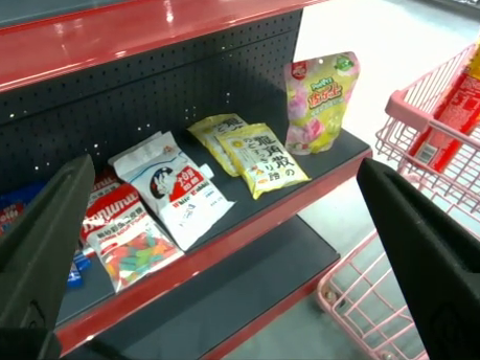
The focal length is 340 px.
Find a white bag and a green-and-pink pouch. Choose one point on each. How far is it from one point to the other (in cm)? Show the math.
White bag: pixel (172, 188), depth ≈ 63.1 cm
Green-and-pink pouch: pixel (319, 99), depth ≈ 68.9 cm
Gap in the image plane ≈ 34.4 cm
Depth gap = 68.9 − 63.1 = 5.8 cm
Total distance = √(gap in the image plane² + depth gap²) = √(34.4² + 5.8²) = 34.9 cm
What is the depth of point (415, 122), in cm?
53.1
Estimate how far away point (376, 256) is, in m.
1.106
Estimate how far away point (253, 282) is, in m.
0.961
